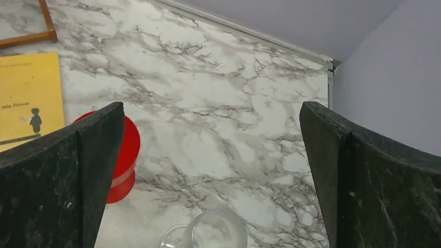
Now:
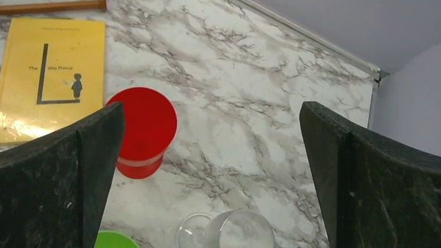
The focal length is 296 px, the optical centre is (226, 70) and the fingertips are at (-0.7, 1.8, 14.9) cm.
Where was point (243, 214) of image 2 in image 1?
[214, 213]
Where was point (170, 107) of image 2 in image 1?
[133, 126]
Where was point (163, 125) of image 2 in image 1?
[129, 144]
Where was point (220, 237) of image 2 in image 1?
[198, 242]
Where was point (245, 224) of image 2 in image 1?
[222, 225]
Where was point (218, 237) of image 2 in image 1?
[194, 241]
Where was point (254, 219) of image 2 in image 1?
[225, 216]
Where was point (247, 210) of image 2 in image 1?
[217, 209]
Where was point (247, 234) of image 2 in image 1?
[226, 235]
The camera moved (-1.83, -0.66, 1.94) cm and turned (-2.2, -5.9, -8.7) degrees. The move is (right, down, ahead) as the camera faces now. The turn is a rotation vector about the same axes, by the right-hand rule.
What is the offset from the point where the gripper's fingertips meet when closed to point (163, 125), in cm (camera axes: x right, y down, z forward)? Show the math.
In image 1: (129, 144)
Lens distortion: small
With the camera's turn undone = (129, 144) rotated by (2.2, 5.9, 8.7) degrees = (154, 117)
Parallax in x = 154 - 163 = -9 px, too small to triangulate
Depth ≈ 32.7 cm
Right of the camera = (x - centre x) × depth / focal length = (163 - 226) × 32.7 / 296 = -7.0 cm
Down from the camera = (y - centre y) × depth / focal length = (125 - 70) × 32.7 / 296 = 6.1 cm
From the fingertips = (right, down, depth) - fingertips = (-7.0, 6.1, 32.7) - (-0.7, 1.8, 14.9) = (-6.3, 4.3, 17.8) cm
Would closing now pinch that exact spot? no
